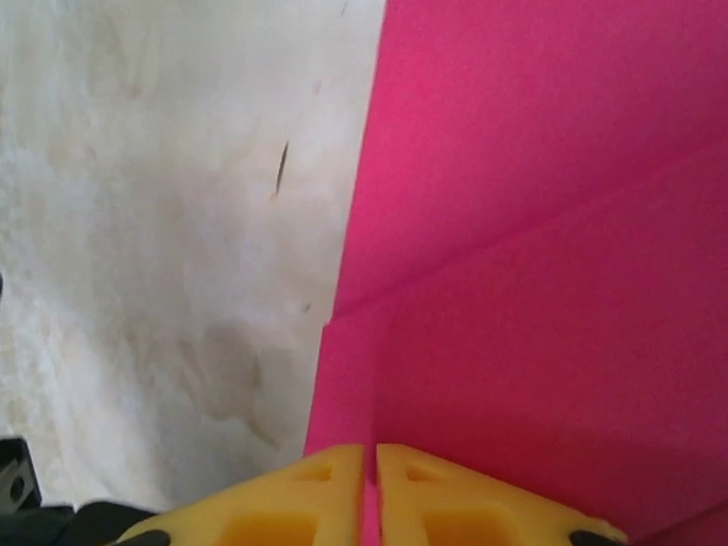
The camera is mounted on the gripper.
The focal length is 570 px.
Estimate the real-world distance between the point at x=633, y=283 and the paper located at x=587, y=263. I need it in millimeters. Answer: 5 mm
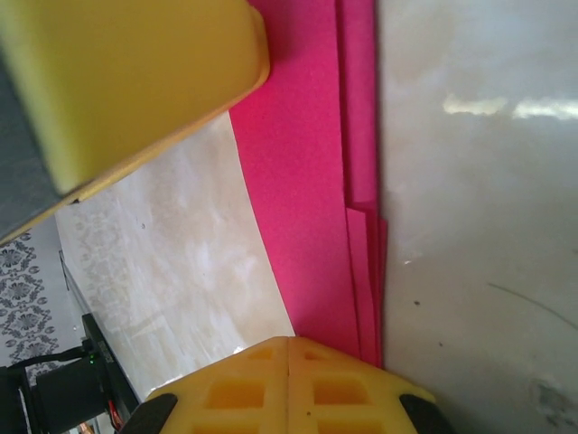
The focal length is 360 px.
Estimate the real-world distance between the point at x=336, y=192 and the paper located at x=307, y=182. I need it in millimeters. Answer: 8 mm
